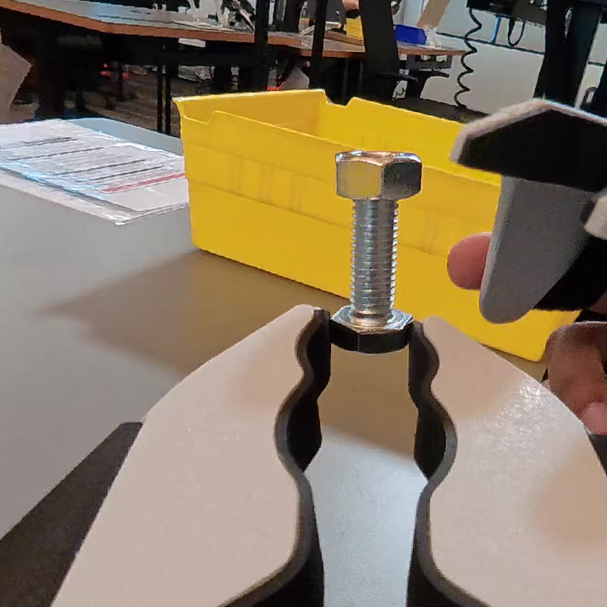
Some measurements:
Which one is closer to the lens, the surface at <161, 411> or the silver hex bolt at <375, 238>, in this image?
the surface at <161, 411>

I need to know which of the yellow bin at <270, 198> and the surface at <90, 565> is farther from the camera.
the yellow bin at <270, 198>

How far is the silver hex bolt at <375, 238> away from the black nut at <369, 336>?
20 mm

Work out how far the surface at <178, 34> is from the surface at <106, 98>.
2687 mm

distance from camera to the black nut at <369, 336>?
131 mm

